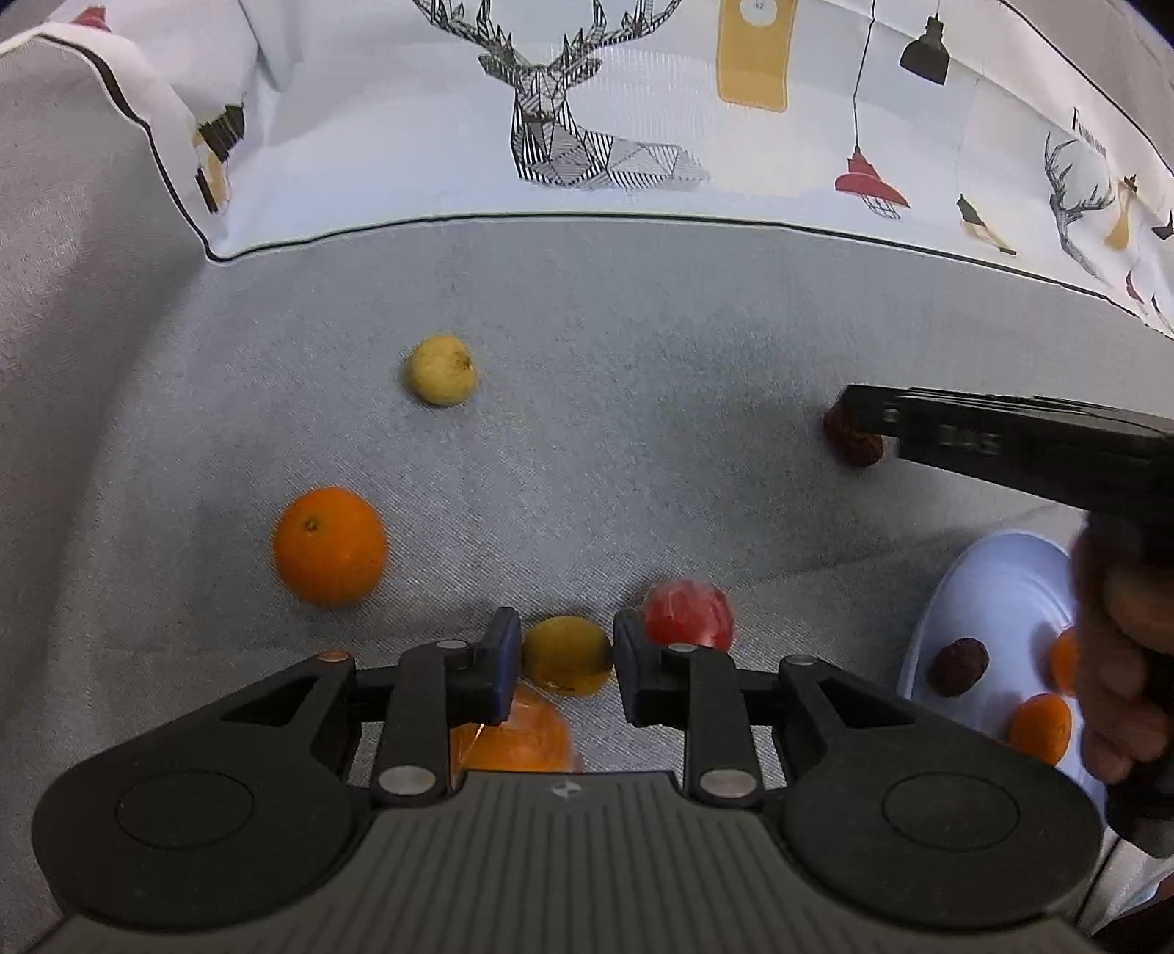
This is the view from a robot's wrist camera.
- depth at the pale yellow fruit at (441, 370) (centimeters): 19.6
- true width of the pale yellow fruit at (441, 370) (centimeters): 2.8
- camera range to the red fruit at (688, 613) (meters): 0.168
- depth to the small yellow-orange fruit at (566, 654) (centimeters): 14.2
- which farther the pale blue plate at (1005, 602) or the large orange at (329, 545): pale blue plate
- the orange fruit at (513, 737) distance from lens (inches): 5.0
